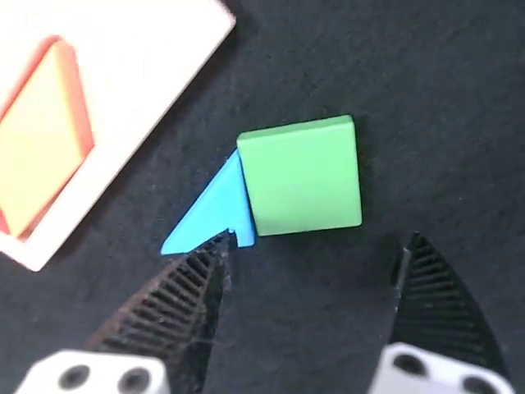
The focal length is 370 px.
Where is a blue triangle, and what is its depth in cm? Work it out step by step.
Pixel: (221, 208)
Edge pixels: (197, 200), (253, 243)
Size in the image = √((253 − 197)² + (243 − 200)²) = 71 px
Physical size ≈ 2.6 cm
Distance from the camera = focal length × physical size ÷ size in the image = 370 × 2.6 ÷ 71 = 13.5 cm
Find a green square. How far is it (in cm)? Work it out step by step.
Pixel: (299, 167)
Edge pixels: (245, 182), (358, 170)
Size in the image = √((358 − 245)² + (182 − 170)²) = 114 px
Physical size ≈ 3.7 cm
Distance from the camera = focal length × physical size ÷ size in the image = 370 × 3.7 ÷ 114 = 12.0 cm
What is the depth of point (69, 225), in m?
0.141
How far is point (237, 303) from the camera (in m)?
0.158
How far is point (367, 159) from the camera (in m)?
0.123
